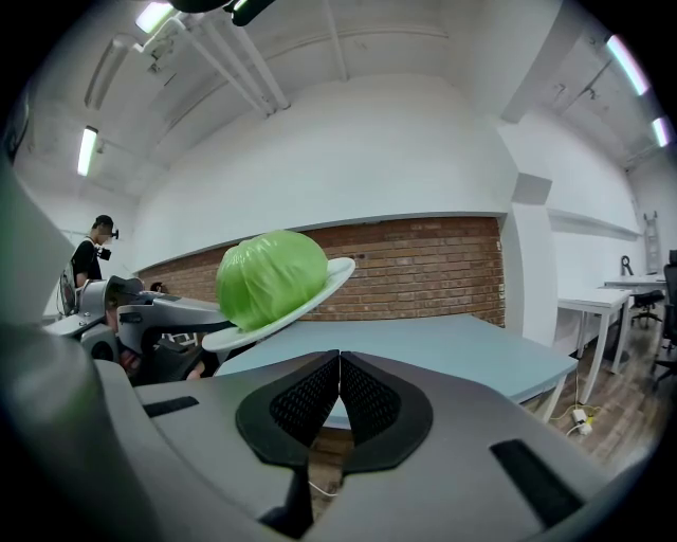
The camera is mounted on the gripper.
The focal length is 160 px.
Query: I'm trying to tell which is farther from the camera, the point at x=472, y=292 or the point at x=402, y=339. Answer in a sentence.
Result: The point at x=472, y=292 is the farther one.
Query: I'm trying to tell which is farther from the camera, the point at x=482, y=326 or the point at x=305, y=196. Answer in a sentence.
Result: The point at x=305, y=196 is the farther one.
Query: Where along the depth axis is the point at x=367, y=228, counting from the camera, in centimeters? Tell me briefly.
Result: Roughly 105.1 centimeters.
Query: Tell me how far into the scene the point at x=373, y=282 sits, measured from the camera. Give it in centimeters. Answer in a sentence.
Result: The point at x=373, y=282 sits about 103.1 centimeters away.
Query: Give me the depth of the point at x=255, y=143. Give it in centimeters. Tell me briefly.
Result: 111.7 centimeters from the camera.
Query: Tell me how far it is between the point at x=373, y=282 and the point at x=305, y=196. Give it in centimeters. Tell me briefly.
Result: approx 73.9 centimeters
